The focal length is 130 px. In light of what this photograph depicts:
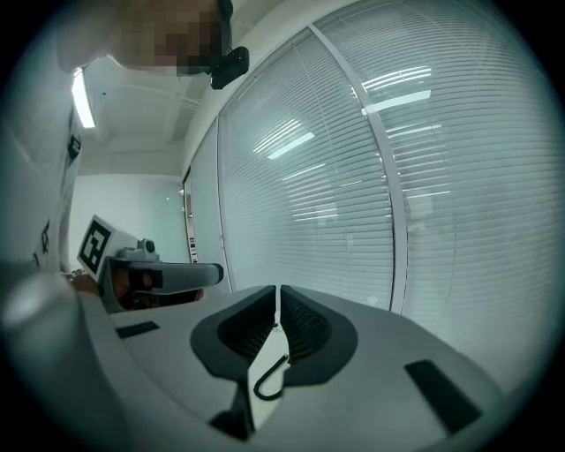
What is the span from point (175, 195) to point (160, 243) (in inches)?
39.46

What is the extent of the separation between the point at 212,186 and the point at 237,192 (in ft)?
1.457

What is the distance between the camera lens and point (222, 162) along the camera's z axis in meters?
0.944

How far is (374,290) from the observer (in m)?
0.366

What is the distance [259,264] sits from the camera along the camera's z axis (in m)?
0.746

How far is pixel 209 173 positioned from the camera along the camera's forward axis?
3.709 feet

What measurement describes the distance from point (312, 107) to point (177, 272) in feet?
2.213

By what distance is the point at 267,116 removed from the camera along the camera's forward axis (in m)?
0.618

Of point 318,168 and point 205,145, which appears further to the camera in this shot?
point 205,145

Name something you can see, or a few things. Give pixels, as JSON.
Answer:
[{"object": "cord", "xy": [258, 386]}]

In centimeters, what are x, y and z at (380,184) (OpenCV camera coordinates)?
(29.0, -11.7, 34.0)

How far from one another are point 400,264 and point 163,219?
3252mm

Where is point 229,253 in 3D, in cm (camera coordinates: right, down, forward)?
(-40.3, 22.6, 96.1)

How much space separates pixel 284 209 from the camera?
590mm

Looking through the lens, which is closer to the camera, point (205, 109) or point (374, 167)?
point (374, 167)

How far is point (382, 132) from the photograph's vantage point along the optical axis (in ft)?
0.922

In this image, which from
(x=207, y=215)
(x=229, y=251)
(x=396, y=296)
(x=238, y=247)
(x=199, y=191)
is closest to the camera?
(x=396, y=296)

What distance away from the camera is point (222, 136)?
0.954 m
